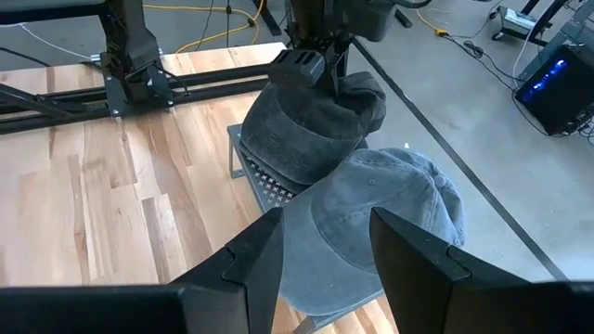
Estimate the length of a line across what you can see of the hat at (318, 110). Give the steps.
Physical span ≈ 18.9 cm
Edge pixels: (259, 163), (362, 72)
Span in the image = √((362 − 259)² + (163 − 72)²) = 137 px
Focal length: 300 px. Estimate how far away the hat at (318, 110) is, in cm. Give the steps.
Distance = focal length × physical span / span in the image = 300 × 18.9 / 137 = 41.4 cm
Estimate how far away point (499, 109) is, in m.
2.396
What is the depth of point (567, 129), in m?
2.269
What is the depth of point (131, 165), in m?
0.570
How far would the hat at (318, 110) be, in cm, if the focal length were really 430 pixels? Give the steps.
Distance = focal length × physical span / span in the image = 430 × 18.9 / 137 = 59.3 cm
